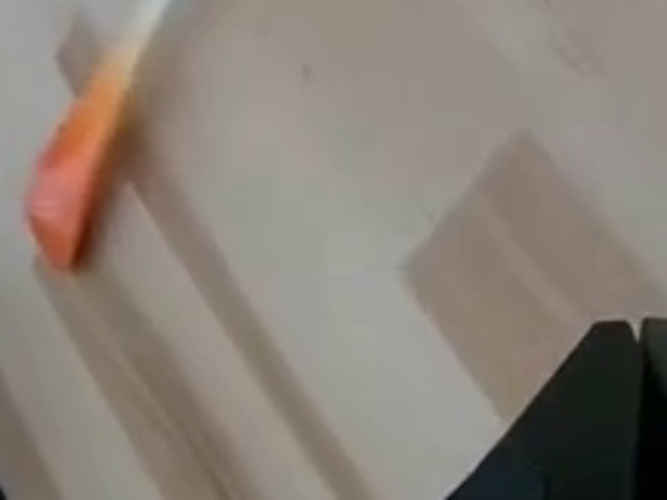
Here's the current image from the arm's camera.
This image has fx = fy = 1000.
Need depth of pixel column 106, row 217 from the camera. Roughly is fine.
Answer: approximately 24 cm
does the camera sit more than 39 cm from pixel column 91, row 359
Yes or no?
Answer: no
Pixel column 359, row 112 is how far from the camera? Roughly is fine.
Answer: approximately 18 cm
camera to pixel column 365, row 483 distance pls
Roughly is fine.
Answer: approximately 19 cm
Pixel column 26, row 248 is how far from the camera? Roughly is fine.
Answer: approximately 26 cm
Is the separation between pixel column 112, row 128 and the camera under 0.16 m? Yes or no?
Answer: no
